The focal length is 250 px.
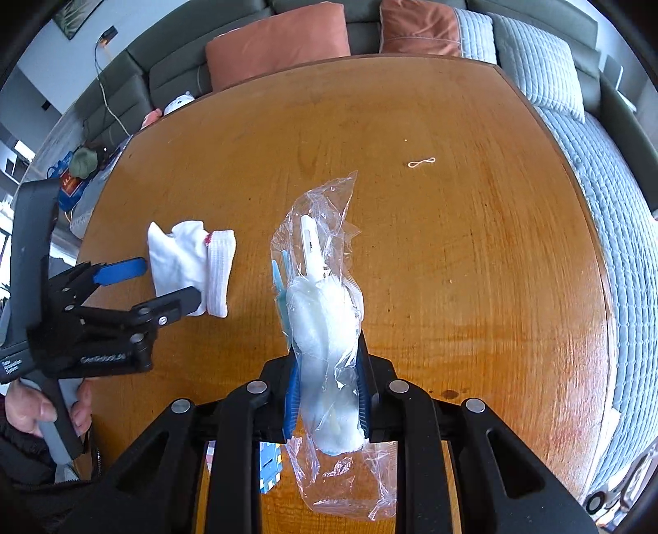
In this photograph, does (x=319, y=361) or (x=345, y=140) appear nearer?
(x=319, y=361)

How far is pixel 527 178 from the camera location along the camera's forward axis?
0.523ft

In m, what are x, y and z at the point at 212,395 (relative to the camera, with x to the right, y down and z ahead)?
(-0.087, 0.088, 0.158)

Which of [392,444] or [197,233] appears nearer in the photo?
[392,444]

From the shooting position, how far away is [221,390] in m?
0.16

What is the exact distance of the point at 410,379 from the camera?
13.7 cm

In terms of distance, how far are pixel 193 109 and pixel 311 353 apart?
43.9 cm

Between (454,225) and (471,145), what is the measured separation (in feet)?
0.31

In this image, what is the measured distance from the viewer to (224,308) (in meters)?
0.17

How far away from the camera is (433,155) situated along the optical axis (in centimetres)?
18.3

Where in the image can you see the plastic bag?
(323, 329)

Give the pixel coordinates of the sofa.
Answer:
(591, 77)

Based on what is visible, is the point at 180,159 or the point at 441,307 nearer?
the point at 441,307

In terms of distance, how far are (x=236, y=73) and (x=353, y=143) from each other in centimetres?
83.4

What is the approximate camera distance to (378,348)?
0.15 metres

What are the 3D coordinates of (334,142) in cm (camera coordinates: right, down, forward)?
(0.4, -12.3, 20.8)

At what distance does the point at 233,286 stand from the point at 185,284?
37 mm

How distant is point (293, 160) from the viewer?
0.689ft

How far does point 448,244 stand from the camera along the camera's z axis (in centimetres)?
15.8

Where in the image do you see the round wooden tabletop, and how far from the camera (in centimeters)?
(473, 255), 15.2 centimeters
